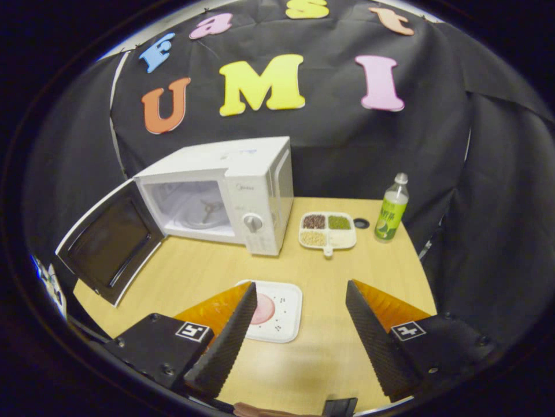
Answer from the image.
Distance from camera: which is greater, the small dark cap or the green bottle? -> The small dark cap.
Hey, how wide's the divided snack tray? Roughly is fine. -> About 0.16 m.
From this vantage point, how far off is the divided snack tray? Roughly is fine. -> About 0.52 m.
